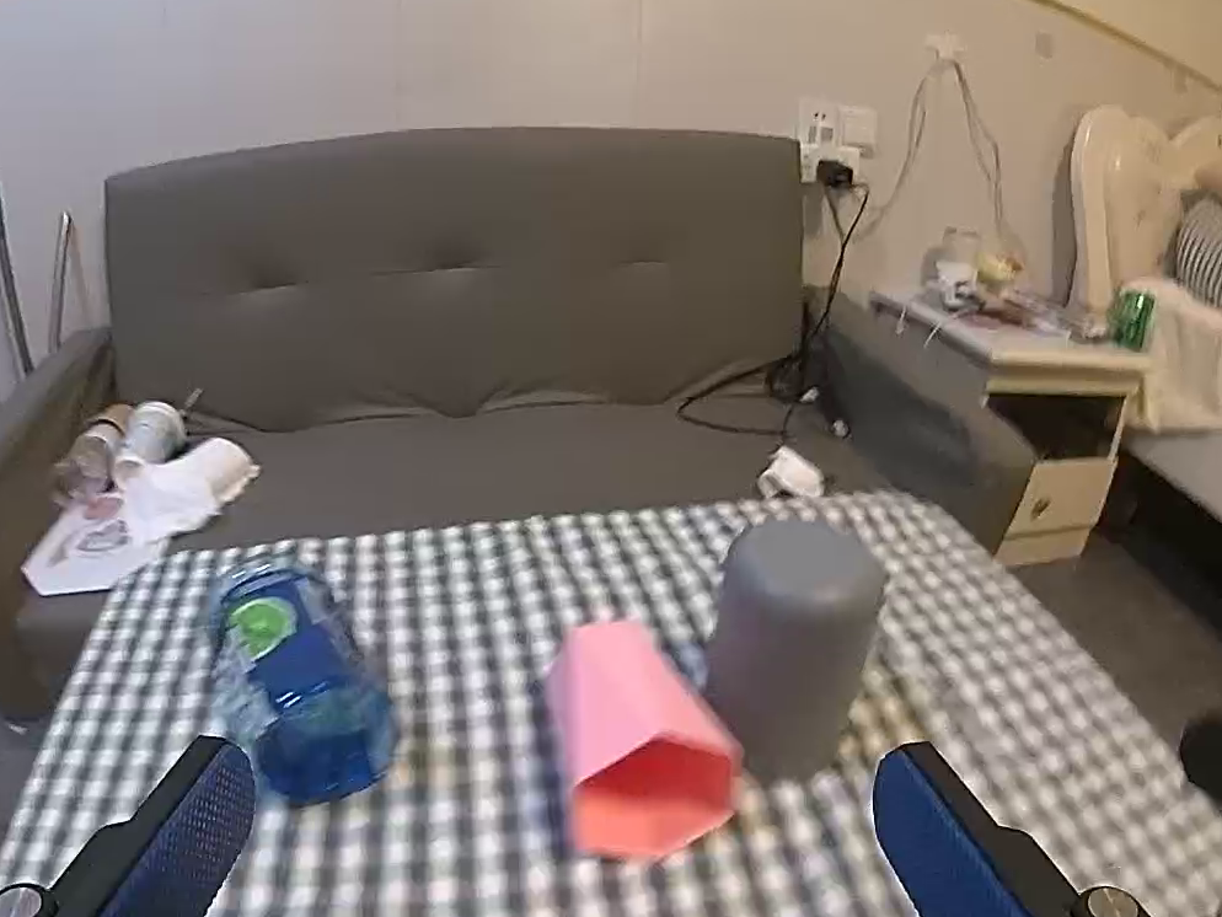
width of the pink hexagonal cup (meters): 0.06
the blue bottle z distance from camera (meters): 0.28
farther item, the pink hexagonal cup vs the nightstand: nightstand
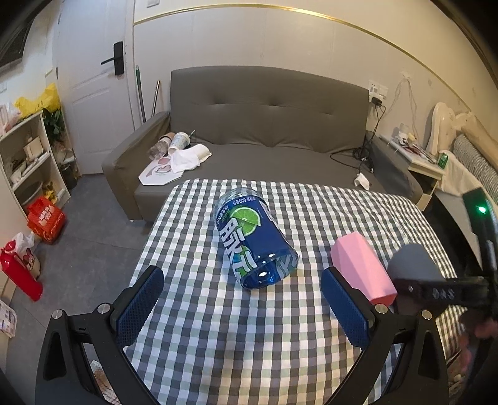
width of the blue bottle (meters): 0.06
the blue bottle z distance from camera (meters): 0.17
